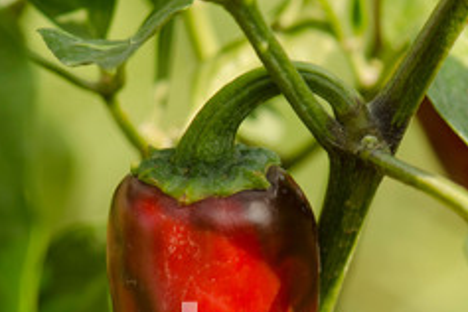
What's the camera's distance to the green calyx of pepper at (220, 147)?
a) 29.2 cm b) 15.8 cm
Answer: a
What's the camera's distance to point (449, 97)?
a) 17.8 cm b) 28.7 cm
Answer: b
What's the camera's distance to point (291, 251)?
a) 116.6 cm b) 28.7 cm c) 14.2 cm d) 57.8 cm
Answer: b
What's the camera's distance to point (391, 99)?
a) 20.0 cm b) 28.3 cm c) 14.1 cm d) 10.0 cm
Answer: b
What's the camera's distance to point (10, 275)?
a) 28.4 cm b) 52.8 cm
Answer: a
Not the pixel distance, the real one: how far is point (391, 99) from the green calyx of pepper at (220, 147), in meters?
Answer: 0.024 m.
